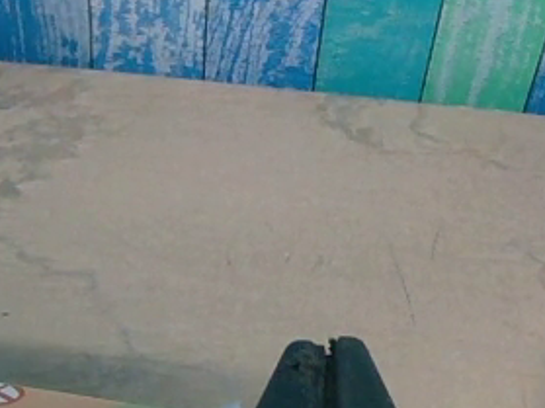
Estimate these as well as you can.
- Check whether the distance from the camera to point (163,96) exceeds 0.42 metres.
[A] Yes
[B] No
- [A] Yes
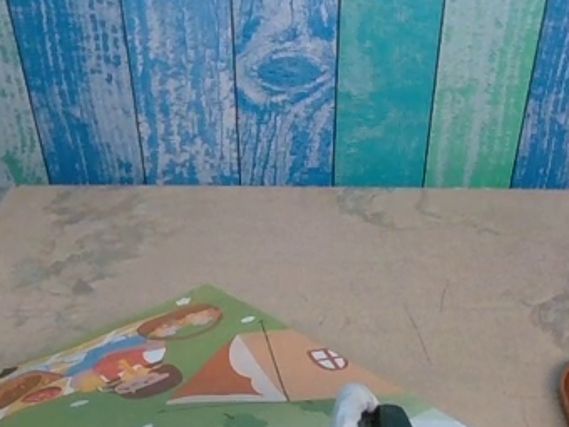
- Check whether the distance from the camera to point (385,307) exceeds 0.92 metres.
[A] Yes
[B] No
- [B] No
